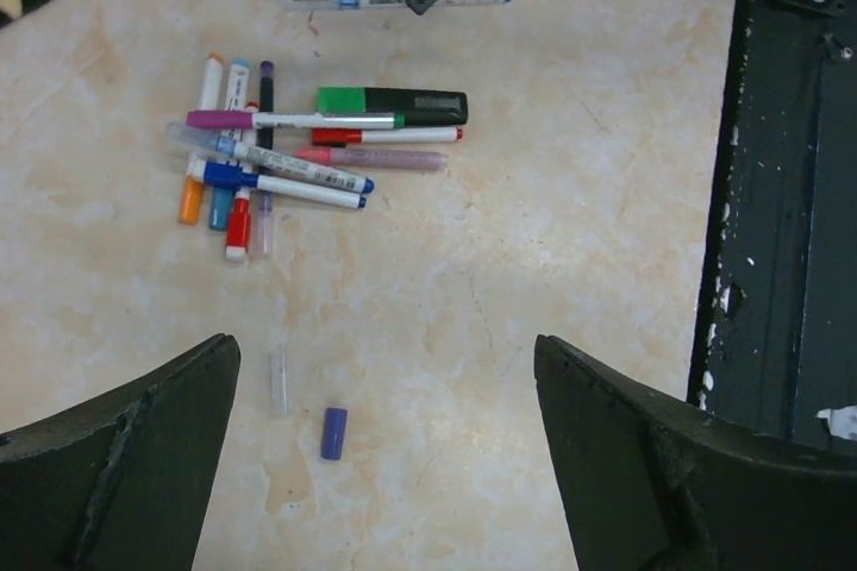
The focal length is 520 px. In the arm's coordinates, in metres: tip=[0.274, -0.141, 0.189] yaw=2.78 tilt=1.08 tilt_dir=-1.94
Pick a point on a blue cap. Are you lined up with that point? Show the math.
Blue cap: at (336, 416)
Going straight down, the gripper lands at: (379, 374)
Error right in the image: about -0.026 m
Error up in the image: about -0.026 m
Image right, in the arm's axes = (cos(yaw), sin(yaw)) = (cos(2.78), sin(2.78)) = (-0.935, 0.354)
Image up, in the arm's axes = (-sin(yaw), cos(yaw)) = (-0.354, -0.935)
Move = error right * image right + error up * image up = -0.026 * (-0.935, 0.354) + (-0.026) * (-0.354, -0.935) = (0.034, 0.015) m
New position = tip + move = (0.274, -0.141) + (0.034, 0.015) = (0.308, -0.126) m
Length of the move = sqrt(0.034^2 + 0.015^2) = 0.037 m
Lined up (within 0.02 m)? 0.037 >= 0.02, so no
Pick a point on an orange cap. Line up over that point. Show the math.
Orange cap: at (192, 199)
Going straight down, the gripper lands at: (379, 374)
Error right in the image: about -0.122 m
Error up in the image: about 0.110 m
Image right, in the arm's axes = (cos(yaw), sin(yaw)) = (cos(2.78), sin(2.78)) = (-0.935, 0.354)
Image up, in the arm's axes = (-sin(yaw), cos(yaw)) = (-0.354, -0.935)
Move = error right * image right + error up * image up = -0.122 * (-0.935, 0.354) + 0.110 * (-0.354, -0.935) = (0.075, -0.146) m
New position = tip + move = (0.274, -0.141) + (0.075, -0.146) = (0.349, -0.287) m
Length of the move = sqrt(0.075^2 + (-0.146)^2) = 0.164 m
Lined up before moving (within 0.02 m)? 0.164 >= 0.02, so no
